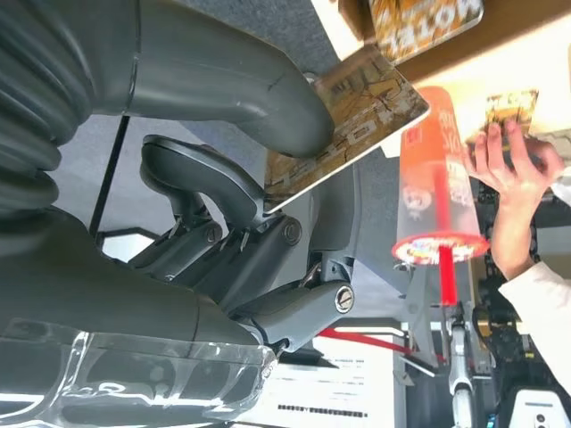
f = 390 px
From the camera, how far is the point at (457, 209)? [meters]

roughly 0.359 m

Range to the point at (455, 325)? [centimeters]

roughly 186.6 cm

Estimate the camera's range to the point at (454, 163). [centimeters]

roughly 37.7 cm

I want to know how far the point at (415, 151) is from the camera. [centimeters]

roughly 39.4 cm

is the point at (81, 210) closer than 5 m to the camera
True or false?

true

